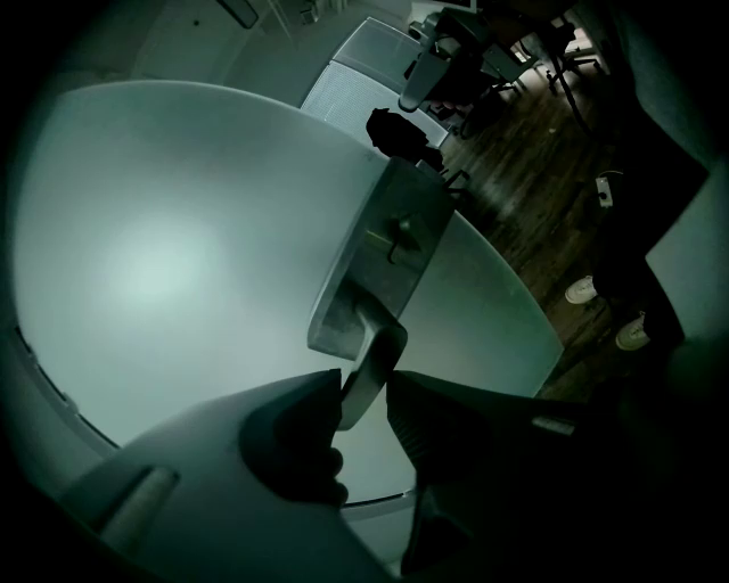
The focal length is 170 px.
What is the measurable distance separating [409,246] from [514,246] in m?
1.270

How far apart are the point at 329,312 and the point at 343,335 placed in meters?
0.020

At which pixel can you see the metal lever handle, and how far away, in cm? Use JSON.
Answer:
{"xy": [375, 341], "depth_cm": 9.0}

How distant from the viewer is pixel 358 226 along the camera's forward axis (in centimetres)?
11.7

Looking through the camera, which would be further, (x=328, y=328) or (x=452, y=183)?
(x=452, y=183)

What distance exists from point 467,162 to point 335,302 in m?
2.393

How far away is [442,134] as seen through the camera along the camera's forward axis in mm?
2200

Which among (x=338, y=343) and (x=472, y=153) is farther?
(x=472, y=153)

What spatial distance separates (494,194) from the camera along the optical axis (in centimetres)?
115.2

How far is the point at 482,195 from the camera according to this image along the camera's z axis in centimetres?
127.6

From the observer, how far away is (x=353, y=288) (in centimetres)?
12.0

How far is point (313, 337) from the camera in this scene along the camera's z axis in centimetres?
12.0

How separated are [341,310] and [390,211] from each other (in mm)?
81

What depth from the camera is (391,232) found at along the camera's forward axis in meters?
0.120

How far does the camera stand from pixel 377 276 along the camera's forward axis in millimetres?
122

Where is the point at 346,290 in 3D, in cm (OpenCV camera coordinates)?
(-1.3, 0.2, 12.0)

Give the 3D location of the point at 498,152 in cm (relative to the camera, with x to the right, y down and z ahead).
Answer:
(131.9, -135.0, 117.8)
